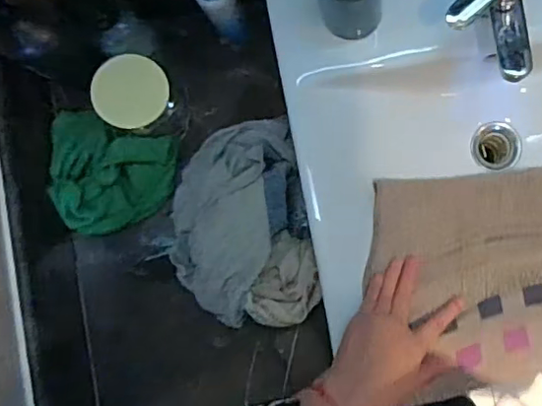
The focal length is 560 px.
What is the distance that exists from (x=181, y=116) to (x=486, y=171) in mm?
394

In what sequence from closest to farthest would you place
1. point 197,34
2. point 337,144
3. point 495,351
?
point 495,351 → point 337,144 → point 197,34

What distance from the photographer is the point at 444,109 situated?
64.9 centimetres

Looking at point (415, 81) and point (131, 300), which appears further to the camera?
point (131, 300)

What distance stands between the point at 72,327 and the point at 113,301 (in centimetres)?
5.3

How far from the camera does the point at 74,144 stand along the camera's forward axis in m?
0.765

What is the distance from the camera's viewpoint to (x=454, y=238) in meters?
0.604

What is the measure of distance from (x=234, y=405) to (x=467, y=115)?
457 millimetres

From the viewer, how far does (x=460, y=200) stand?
64.0cm

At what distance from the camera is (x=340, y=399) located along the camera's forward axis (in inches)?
17.46

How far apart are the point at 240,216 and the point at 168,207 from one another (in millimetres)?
129

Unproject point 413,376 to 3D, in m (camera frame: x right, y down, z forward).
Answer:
(0.135, 0.161, 0.496)

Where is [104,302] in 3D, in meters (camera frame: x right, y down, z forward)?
(-0.191, 0.124, 0.762)

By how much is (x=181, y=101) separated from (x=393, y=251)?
34.2 cm

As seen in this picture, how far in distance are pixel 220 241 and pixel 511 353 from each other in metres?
0.340

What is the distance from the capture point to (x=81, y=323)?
753mm

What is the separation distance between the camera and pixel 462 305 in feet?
1.812

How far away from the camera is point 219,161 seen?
0.692m

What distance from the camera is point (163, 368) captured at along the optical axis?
74.5 centimetres

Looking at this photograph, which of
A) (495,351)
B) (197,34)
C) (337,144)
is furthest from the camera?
(197,34)

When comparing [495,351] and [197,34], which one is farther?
[197,34]

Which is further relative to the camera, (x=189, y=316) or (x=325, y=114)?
(x=189, y=316)

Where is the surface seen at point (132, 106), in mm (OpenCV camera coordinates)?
(-147, -111, 700)
